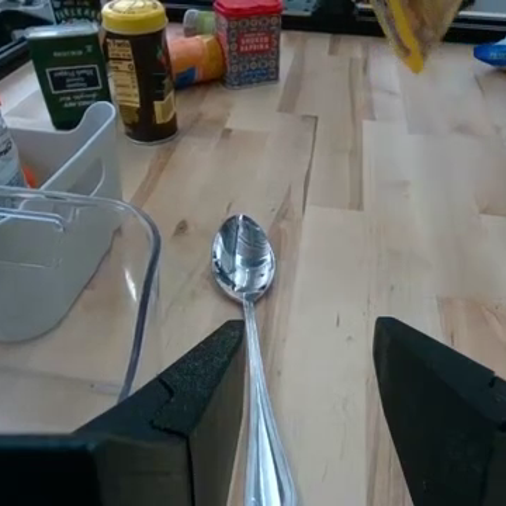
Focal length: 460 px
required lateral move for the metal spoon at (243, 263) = left
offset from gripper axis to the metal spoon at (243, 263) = left: 26 mm / down: 41 mm
